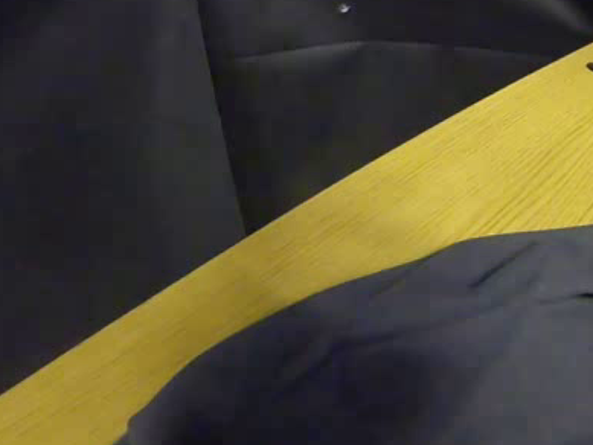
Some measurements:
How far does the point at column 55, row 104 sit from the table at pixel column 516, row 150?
44.2 cm
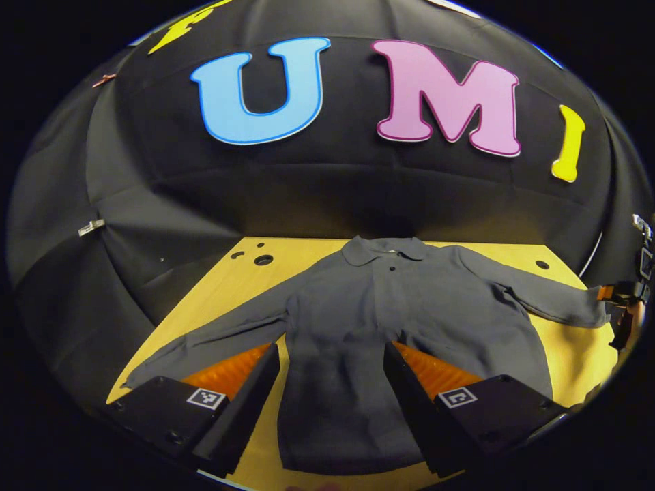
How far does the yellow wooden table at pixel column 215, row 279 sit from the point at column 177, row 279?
28.1 cm
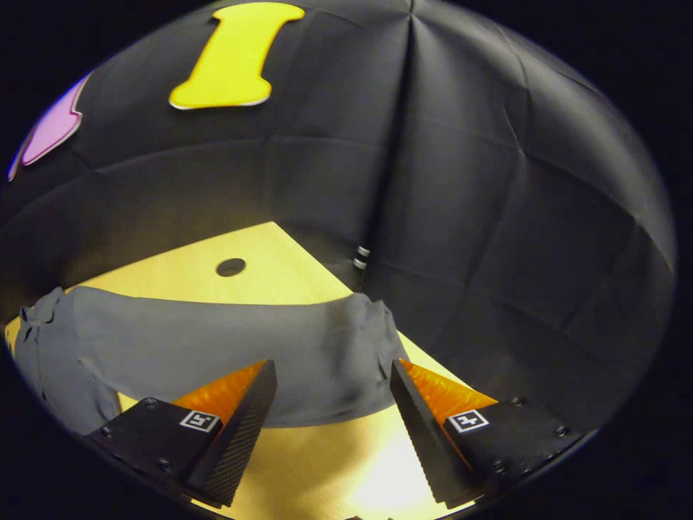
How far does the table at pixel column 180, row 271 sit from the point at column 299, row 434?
33.2 cm
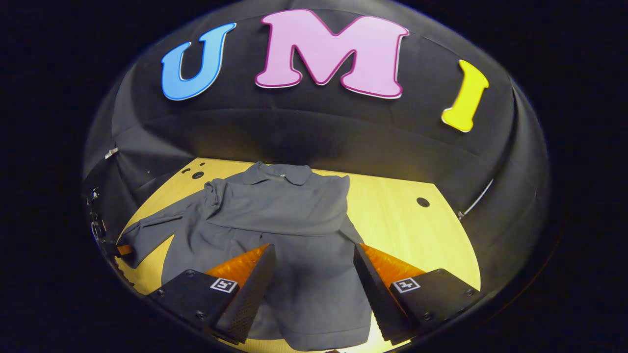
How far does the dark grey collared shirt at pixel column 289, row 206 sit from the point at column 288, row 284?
21.5 cm
